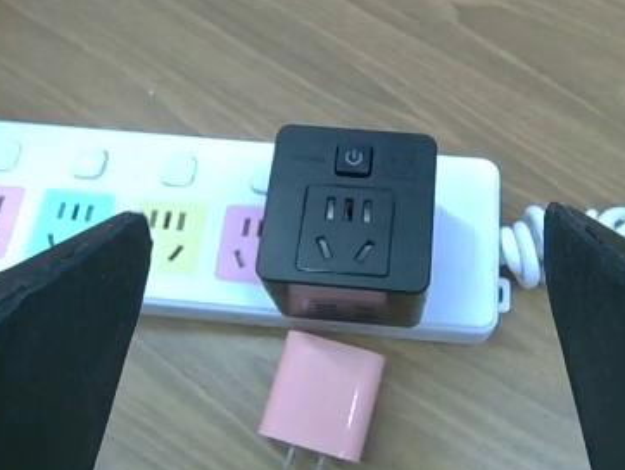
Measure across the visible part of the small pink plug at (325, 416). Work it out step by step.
Actual size: about 4.1 cm
Edge pixels: (268, 401), (368, 428)
Size in pixels = sqrt((368 - 268)^2 + (428 - 401)^2) = 104 px
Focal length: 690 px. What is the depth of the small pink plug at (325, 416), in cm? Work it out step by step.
Distance = focal length * actual size / size in pixels = 690 * 4.1 / 104 = 27.2 cm
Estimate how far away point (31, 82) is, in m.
0.363
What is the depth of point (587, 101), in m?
0.353
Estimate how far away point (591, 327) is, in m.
0.118
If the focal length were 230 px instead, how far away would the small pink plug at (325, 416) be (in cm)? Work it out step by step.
Distance = focal length * actual size / size in pixels = 230 * 4.1 / 104 = 9.1 cm
